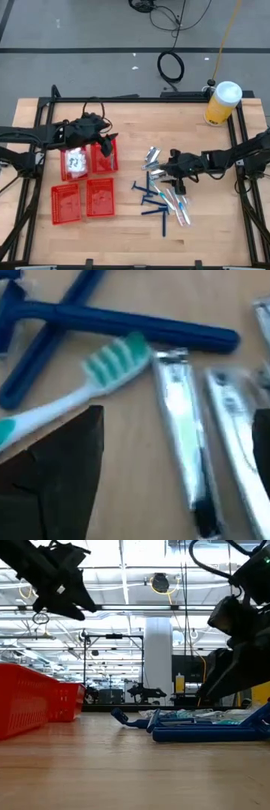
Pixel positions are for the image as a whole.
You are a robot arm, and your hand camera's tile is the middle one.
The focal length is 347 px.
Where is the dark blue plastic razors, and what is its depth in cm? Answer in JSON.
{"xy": [65, 311], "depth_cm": 15.2}
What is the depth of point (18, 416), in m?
0.140
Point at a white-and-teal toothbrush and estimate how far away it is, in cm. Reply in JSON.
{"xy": [29, 415], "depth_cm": 14.1}
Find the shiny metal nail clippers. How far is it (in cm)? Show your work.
Pixel: (189, 447)
Edges: (175, 450), (206, 443)
Size in the image = √((206 - 175)² + (450 - 443)²) = 32 px
Physical size ≈ 1.3 cm
Depth = focal length · physical size / size in the image = 347 · 1.3 / 32 = 14.1 cm
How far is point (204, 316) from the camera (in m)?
0.176
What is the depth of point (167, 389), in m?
0.145
